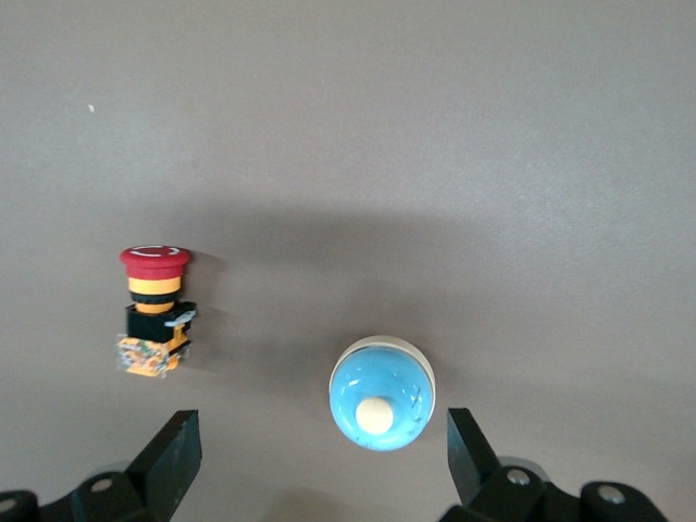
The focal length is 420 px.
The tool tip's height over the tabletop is 9.9cm.
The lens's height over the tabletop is 24.9cm.
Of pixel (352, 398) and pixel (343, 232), pixel (343, 232) is lower.
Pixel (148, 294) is 2.9cm above the tabletop.
